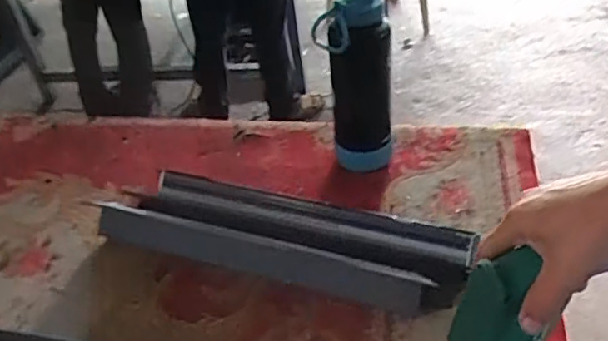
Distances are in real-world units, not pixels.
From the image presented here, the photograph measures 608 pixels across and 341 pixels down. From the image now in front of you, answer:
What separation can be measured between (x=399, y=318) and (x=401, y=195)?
22.0 centimetres

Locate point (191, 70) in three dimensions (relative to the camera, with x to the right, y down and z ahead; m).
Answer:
(-0.483, -0.429, 2.580)

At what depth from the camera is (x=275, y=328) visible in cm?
75.1

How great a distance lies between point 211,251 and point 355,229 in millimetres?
197

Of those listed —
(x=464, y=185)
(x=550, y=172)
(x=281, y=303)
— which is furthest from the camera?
(x=550, y=172)

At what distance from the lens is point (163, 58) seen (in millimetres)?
2460

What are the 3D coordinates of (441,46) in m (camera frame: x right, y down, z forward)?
(0.602, -0.543, 2.649)

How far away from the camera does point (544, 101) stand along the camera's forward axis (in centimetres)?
230.2

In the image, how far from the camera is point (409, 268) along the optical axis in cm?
75.1

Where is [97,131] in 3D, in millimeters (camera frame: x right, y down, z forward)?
(-375, -70, 1092)

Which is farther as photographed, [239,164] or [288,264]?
[239,164]

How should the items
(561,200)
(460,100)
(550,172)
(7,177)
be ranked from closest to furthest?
(561,200)
(7,177)
(550,172)
(460,100)

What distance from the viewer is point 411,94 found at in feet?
8.069

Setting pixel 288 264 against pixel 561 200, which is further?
pixel 288 264

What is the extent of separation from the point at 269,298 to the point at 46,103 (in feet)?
7.424

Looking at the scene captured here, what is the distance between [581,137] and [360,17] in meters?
1.646

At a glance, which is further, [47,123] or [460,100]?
[460,100]

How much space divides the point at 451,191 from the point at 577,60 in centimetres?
188.3

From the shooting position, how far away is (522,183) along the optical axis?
90.9 cm

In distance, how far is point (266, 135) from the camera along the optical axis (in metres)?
1.026

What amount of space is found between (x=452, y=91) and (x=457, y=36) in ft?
1.145

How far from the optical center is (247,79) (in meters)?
2.495

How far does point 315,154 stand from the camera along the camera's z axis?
1.006 meters
